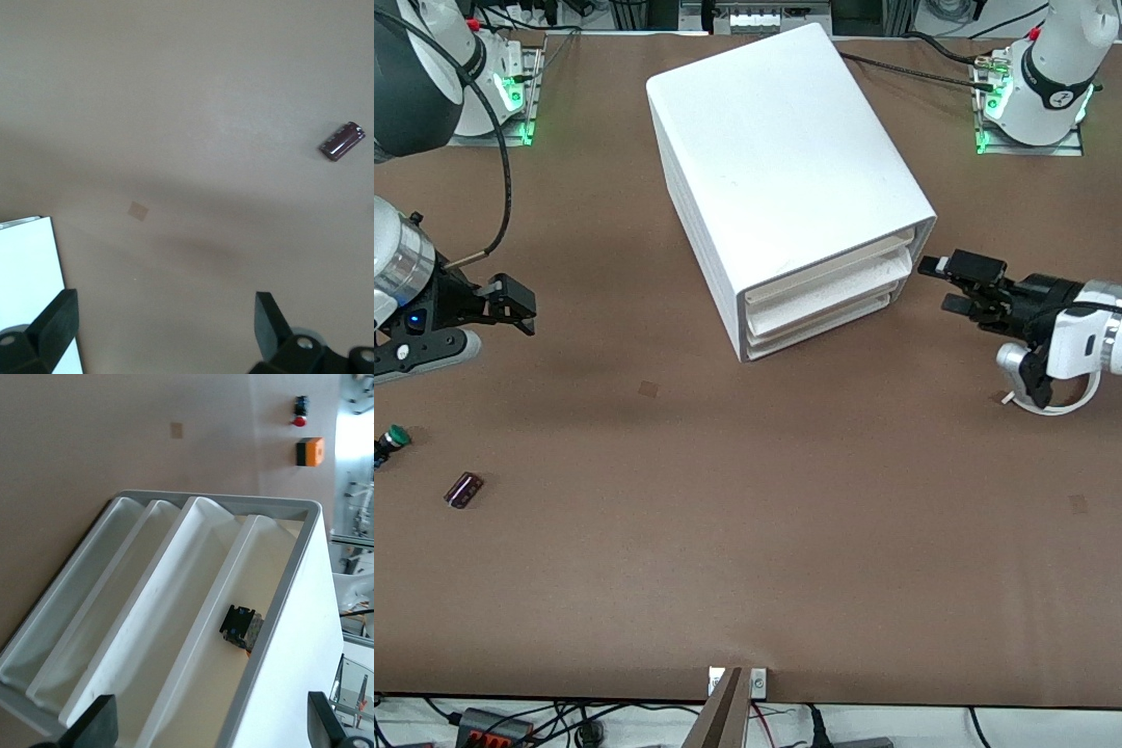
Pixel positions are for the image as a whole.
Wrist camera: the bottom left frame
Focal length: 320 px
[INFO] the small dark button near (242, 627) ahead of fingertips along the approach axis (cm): 15.4
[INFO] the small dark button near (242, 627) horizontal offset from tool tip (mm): right 18
